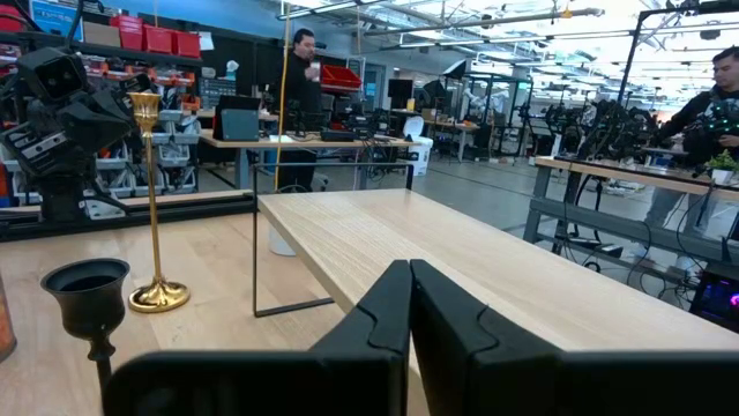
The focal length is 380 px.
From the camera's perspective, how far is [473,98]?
5.25 metres

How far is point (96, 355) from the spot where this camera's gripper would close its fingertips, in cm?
16.5

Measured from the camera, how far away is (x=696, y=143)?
7.162ft

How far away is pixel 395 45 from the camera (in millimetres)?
4924

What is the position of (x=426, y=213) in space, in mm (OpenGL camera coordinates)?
(59, -4, -399)

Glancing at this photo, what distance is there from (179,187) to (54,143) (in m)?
1.92

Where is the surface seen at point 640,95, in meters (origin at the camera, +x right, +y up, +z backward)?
(2.805, 1.193, -3.855)

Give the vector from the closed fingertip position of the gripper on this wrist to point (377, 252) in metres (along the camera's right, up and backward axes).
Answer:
(-0.006, -0.014, -0.178)

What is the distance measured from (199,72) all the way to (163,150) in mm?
501

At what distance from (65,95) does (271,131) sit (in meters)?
2.41

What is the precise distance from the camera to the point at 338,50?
16.037 feet

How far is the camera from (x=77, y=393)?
0.31 meters

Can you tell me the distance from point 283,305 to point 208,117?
7.509 ft

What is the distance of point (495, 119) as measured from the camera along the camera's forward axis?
5.28 m

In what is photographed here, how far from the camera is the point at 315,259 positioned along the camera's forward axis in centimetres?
26.4

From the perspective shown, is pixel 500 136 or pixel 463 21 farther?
pixel 500 136

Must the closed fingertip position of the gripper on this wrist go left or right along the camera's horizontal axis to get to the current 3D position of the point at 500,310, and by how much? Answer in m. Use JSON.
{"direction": "right", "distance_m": 0.066}

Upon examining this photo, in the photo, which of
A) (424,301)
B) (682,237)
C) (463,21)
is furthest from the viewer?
(463,21)

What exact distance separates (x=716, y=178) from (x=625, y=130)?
65.7 centimetres

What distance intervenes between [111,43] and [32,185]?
5.591 ft

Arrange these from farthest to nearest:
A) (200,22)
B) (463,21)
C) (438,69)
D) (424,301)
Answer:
(438,69) > (463,21) > (200,22) > (424,301)

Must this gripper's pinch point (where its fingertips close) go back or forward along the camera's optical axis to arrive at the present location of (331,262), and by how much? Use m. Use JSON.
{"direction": "forward", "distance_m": 0.152}

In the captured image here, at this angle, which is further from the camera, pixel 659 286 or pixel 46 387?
pixel 659 286

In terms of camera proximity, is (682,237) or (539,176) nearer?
(682,237)

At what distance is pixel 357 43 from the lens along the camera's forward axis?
4.79 meters

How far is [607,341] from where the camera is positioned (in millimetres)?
198

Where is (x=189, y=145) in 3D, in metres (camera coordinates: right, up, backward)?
(-1.061, 0.379, -2.176)
